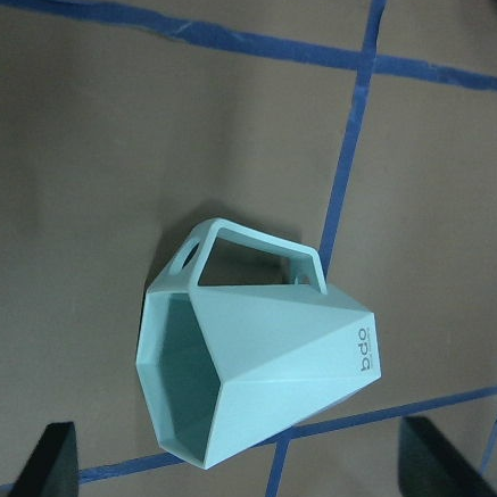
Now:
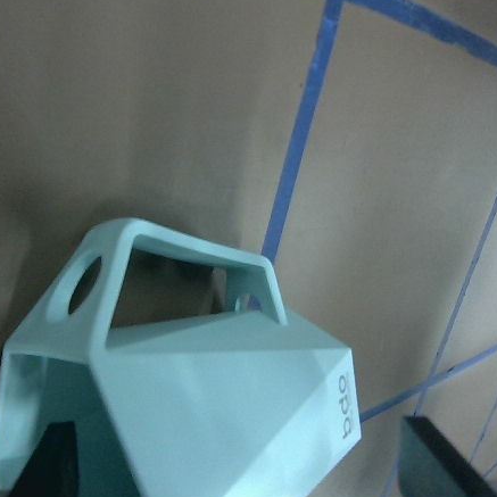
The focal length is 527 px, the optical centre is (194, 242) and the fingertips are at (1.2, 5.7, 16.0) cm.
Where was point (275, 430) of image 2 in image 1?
[300, 345]
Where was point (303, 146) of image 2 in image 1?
[347, 173]
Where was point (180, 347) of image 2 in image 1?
[246, 293]
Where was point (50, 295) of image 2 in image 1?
[172, 262]
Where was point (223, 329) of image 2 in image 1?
[278, 289]
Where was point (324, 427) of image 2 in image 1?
[343, 356]
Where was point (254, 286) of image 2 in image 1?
[305, 268]
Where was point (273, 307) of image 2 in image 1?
[317, 282]
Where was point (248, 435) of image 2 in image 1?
[281, 343]
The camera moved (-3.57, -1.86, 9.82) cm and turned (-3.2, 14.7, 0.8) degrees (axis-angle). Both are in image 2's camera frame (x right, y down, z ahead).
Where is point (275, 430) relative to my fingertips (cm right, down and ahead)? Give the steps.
Match in image 1: (300, 345)
Lens distortion: small
Corrected for the turn = (300, 345) rotated by (3.2, -14.7, -0.8) degrees = (164, 312)
Shift in y = 312 - 430 = -118 px
Pixels from centre = 312 - 242 = 70 px
Depth = (focal length * move down - pixels from centre * move ahead) / shift = (527 * (-1.86) - 70 * 9.82) / (-118) = (-980.22 - 687.4) / (-118) = -1667.62 / (-118) = 14.1 cm
Right of the camera = (x - centre x) * depth / focal length = (275 - 194) * 14.1 / 527 = 2.2 cm
Down from the camera = (y - centre y) * depth / focal length = (430 - 242) * 14.1 / 527 = 5.0 cm
From the fingertips = (right, down, depth) - fingertips = (2.2, 5.0, 14.1) - (1.2, 5.7, 16.0) = (1.0, -0.7, -1.9) cm
Between the fingers? yes
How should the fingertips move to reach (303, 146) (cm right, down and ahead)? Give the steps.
Match in image 1: (347, 173)
Lens distortion: small
Corrected for the turn = (347, 173) rotated by (3.2, -14.7, -0.8) degrees = (207, 145)
Shift in x = 207 - 303 = -96 px
Pixels from centre = 207 - 194 = 13 px
Depth = (focal length * move right - pixels from centre * move ahead) / shift = (527 * (-3.57) - 13 * 9.82) / (-96) = (-1881.39 - 127.66) / (-96) = -2009.05 / (-96) = 20.9 cm
Right of the camera = (x - centre x) * depth / focal length = (303 - 194) * 20.9 / 527 = 4.3 cm
Down from the camera = (y - centre y) * depth / focal length = (146 - 242) * 20.9 / 527 = -3.8 cm
From the fingertips = (right, down, depth) - fingertips = (4.3, -3.8, 20.9) - (1.2, 5.7, 16.0) = (3.1, -9.5, 4.9) cm
Between the fingers? no
